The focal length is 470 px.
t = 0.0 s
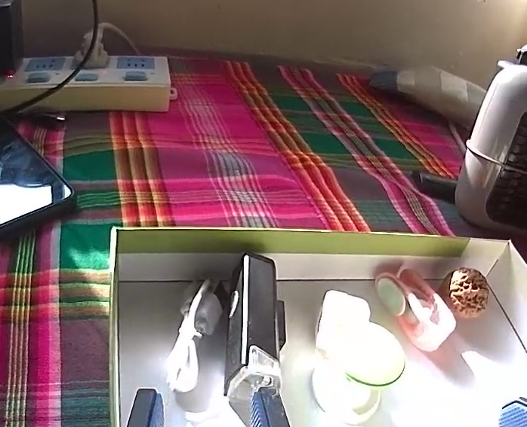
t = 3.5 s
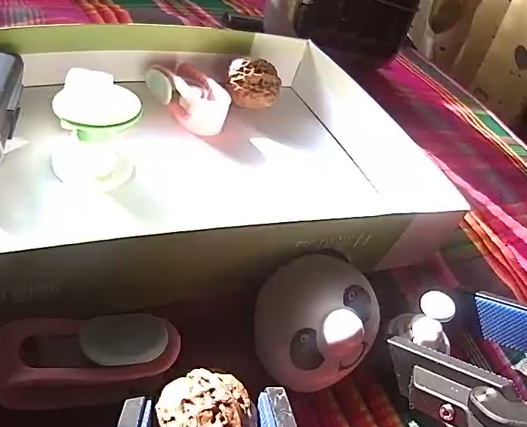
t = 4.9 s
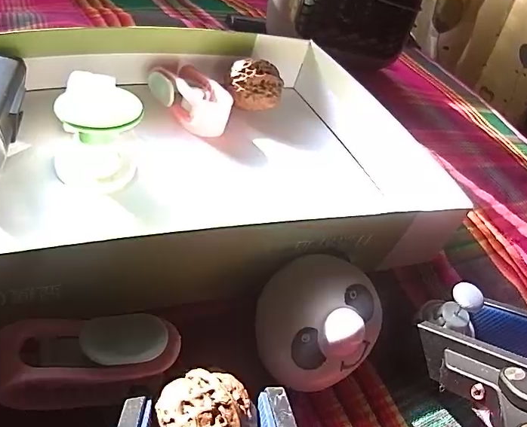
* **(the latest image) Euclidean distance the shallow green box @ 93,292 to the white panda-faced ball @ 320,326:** 7 cm
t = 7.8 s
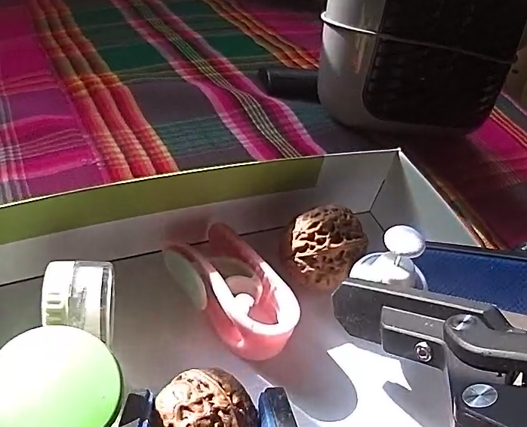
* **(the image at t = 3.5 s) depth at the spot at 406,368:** 14 cm
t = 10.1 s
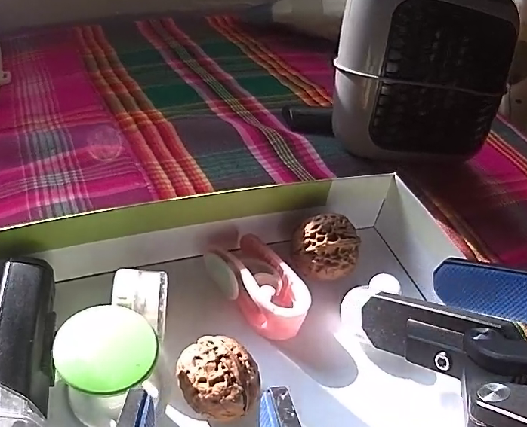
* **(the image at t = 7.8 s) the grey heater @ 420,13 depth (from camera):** 20 cm
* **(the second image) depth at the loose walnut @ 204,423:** 10 cm
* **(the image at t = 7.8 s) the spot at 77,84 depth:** 24 cm
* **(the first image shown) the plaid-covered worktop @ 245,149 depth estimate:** 36 cm
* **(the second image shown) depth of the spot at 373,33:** 33 cm
